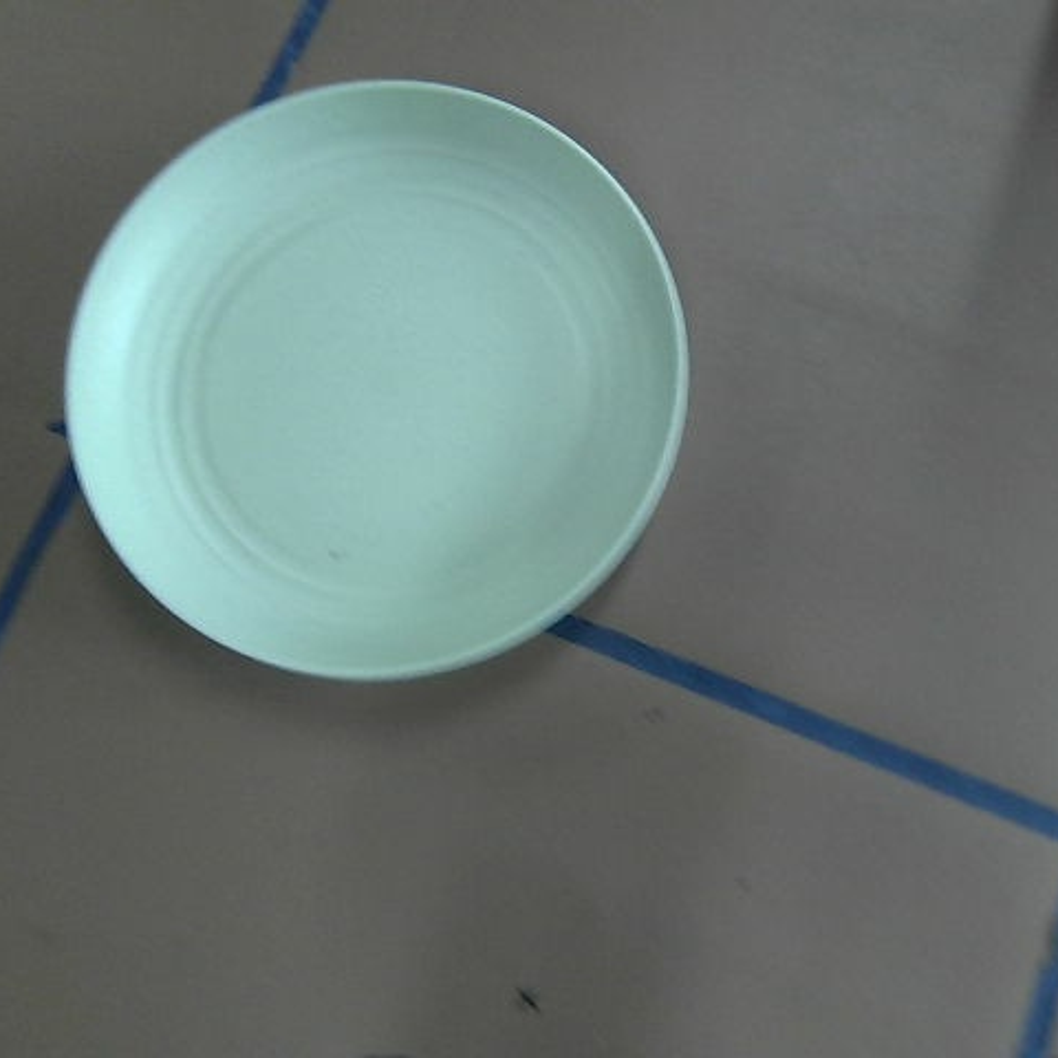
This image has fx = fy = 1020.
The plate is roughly 22.9 cm across.
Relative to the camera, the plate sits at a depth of 39.6 cm.
